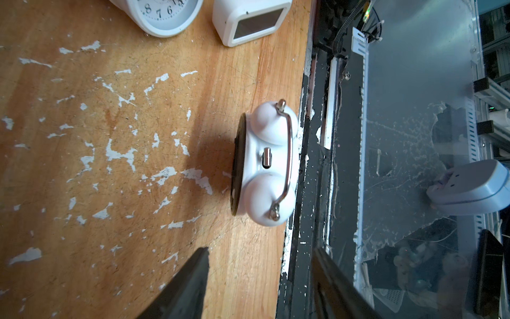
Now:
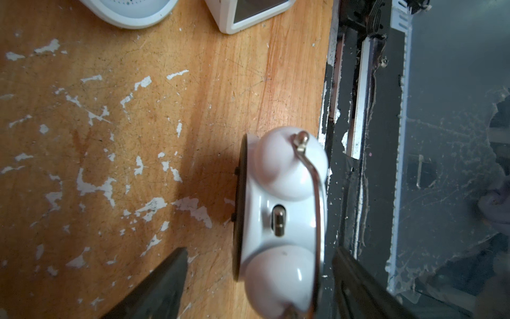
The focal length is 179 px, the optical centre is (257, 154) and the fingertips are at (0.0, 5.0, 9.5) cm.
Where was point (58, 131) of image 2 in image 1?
[94, 109]
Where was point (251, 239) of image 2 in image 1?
[249, 170]
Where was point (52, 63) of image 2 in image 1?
[94, 58]
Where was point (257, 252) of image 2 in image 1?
[252, 178]
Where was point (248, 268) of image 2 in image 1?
[246, 189]
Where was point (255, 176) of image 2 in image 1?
[252, 129]
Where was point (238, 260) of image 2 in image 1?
[239, 189]
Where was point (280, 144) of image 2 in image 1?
[268, 108]
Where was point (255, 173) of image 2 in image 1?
[251, 128]
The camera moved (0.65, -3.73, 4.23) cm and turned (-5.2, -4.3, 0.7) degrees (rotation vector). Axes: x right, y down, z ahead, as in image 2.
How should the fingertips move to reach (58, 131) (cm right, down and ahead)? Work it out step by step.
In image 1: (94, 109)
Lens distortion: small
Corrected for the turn = (94, 109) rotated by (5.2, 4.3, -0.7) degrees = (113, 97)
Shift in x = 113 - 58 = 55 px
Pixels from centre = 113 - 257 = -144 px
Depth = (focal length · move right - pixels from centre · move ahead) / shift = (179 · 0.65 - (-144) · 4.23) / 55 = (116.35 - (-609.12)) / 55 = 725.47 / 55 = 13.2 cm
Right of the camera ≈ -14.8 cm
Down from the camera ≈ -1.6 cm
From the fingertips = (right, down, depth) - fingertips = (-14.8, -1.6, 13.2) - (0.0, 5.0, 9.5) = (-14.8, -6.6, 3.7) cm
Would closing now pinch that exact spot? no
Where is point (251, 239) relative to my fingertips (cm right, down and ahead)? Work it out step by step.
In image 1: (249, 170)
Lens distortion: small
Corrected for the turn = (249, 170) rotated by (5.2, 4.3, -0.7) degrees = (263, 154)
Shift in y = 154 - 239 = -85 px
Pixels from centre = 154 - 154 = 0 px
Depth = (focal length · move down - pixels from centre · move ahead) / shift = (179 · (-3.73) - 0 · 4.23) / (-85) = (-667.67 - 0) / (-85) = -667.67 / (-85) = 7.9 cm
Right of the camera ≈ -0.3 cm
Down from the camera ≈ 3.5 cm
From the fingertips = (right, down, depth) - fingertips = (-0.3, 3.5, 7.9) - (0.0, 5.0, 9.5) = (-0.3, -1.5, -1.6) cm
Would closing now pinch that exact spot? no
